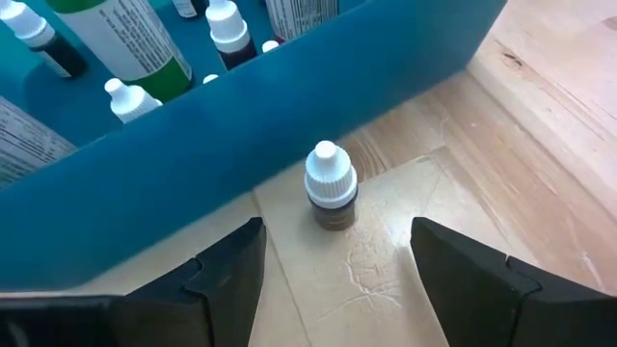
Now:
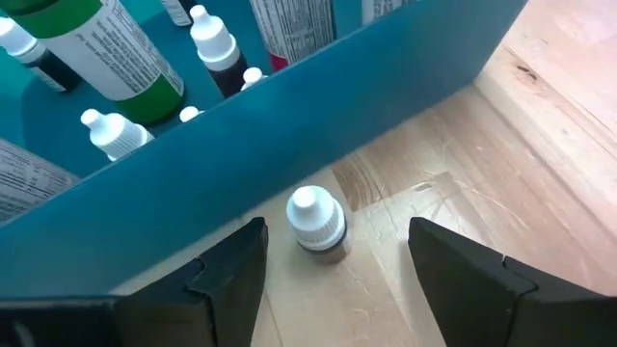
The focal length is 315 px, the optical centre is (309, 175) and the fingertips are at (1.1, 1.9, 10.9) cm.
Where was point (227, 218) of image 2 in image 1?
[237, 191]
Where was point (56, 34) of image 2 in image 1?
[80, 8]
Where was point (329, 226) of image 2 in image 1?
[345, 182]
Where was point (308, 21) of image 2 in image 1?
[317, 5]
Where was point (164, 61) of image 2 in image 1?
[175, 46]
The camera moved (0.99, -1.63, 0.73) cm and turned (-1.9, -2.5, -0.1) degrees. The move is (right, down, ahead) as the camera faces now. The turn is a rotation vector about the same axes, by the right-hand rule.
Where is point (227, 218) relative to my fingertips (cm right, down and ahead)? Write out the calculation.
Match in image 1: (237, 191)
Lens distortion: small
With the camera's turn undone = (237, 191) rotated by (1.9, 2.5, 0.1) degrees = (251, 180)
Disparity in y = 180 − 218 = -38 px
Pixels from centre = 180 − 175 = 5 px
Depth = (focal length × move down − pixels from centre × move ahead) / disparity = (315 × (-1.63) − 5 × 0.73) / (-38) = (-513.45 − 3.65) / (-38) = -517.1 / (-38) = 13.6 cm
Right of the camera = (x − centre x) × depth / focal length = (227 − 309) × 13.6 / 315 = -3.5 cm
Down from the camera = (y − centre y) × depth / focal length = (218 − 175) × 13.6 / 315 = 1.9 cm
Offset = (right, down, depth) − fingertips = (-3.5, 1.9, 13.6) − (1.1, 1.9, 10.9) = (-4.6, 0.0, 2.7) cm
Between the fingers? no
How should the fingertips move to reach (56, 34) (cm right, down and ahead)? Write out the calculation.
Match in image 1: (80, 8)
Lens distortion: small
With the camera's turn undone = (80, 8) rotated by (1.9, 2.5, 0.1) degrees = (97, -1)
Disparity in x = 97 − 56 = 41 px
Pixels from centre = 97 − 309 = -212 px
Depth = (focal length × move right − pixels from centre × move ahead) / disparity = (315 × 0.99 − (-212) × 0.73) / 41 = (311.85 − (-154.76)) / 41 = 466.61 / 41 = 11.4 cm
Right of the camera ≈ -9.3 cm
Down from the camera ≈ -5.2 cm
Offset = (right, down, depth) − fingertips = (-9.3, -5.2, 11.4) − (1.1, 1.9, 10.9) = (-10.4, -7.1, 0.5) cm
Between the fingers? no
